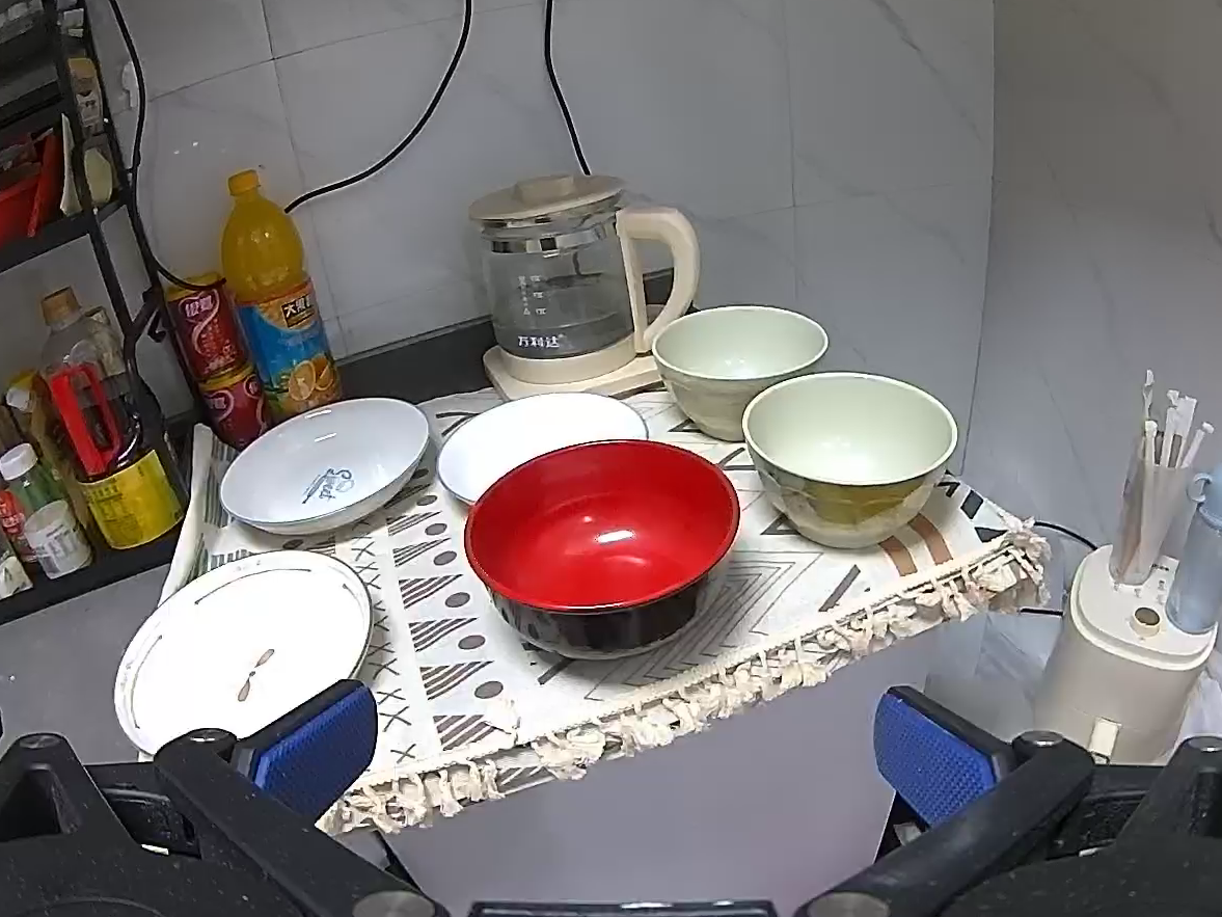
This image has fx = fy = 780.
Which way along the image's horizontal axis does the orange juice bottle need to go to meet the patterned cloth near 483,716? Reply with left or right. Right.
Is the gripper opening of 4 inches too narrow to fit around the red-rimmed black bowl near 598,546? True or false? True.
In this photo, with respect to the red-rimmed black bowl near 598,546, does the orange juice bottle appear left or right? Left.
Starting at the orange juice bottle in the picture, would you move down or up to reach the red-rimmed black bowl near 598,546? Down.
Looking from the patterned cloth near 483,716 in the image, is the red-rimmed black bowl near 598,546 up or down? Up.
